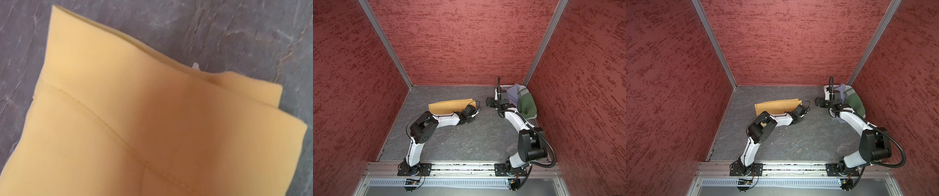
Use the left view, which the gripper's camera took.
Prompt: Is it the case that the spot at column 106, row 73 lies farther from the camera than the spot at column 277, row 93?
Options: Yes | No
Response: Yes

Prompt: nearer the camera? the spot at column 300, row 174 or the mustard skirt near column 100, row 185
Options: the mustard skirt near column 100, row 185 | the spot at column 300, row 174
Response: the spot at column 300, row 174

Prompt: Compute the depth of the spot at column 207, row 44 in camera coordinates.
Options: 0.138 m | 0.046 m | 0.095 m | 0.066 m
Response: 0.138 m

